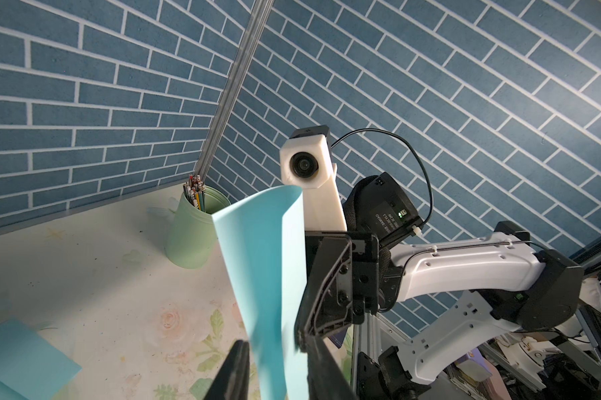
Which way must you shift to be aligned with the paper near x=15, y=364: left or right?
Left.

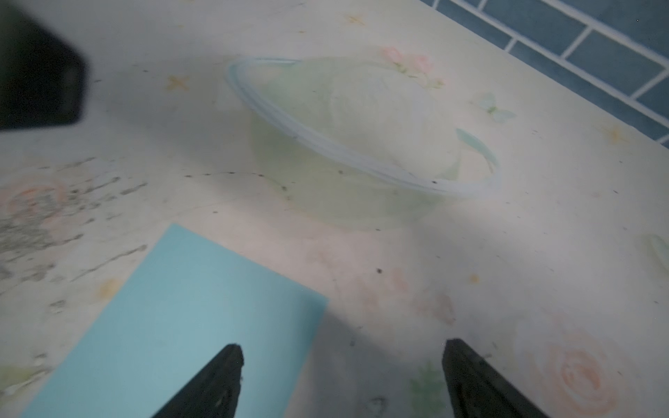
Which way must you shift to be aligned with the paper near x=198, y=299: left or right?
Left.

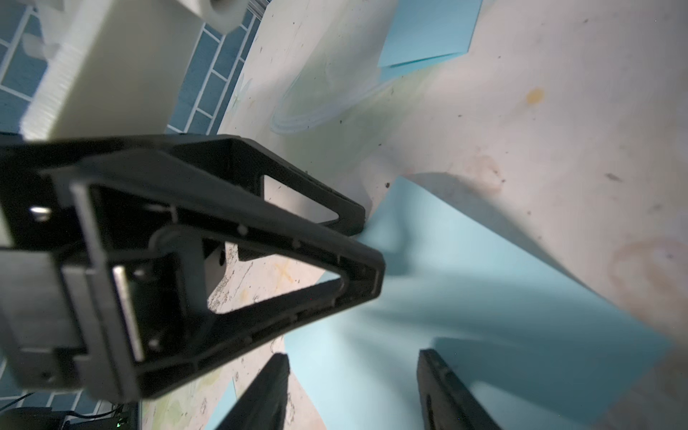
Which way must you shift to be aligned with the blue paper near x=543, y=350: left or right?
Right.

